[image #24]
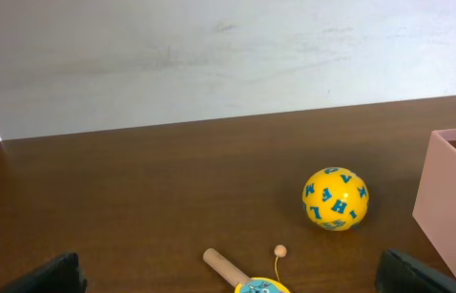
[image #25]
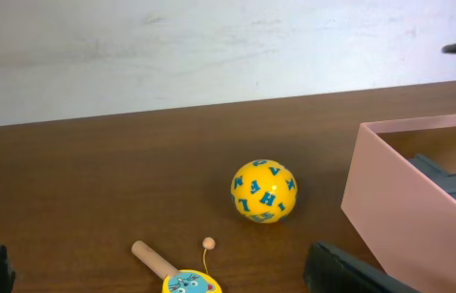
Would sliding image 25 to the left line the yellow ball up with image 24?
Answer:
no
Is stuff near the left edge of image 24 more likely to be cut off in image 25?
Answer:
yes
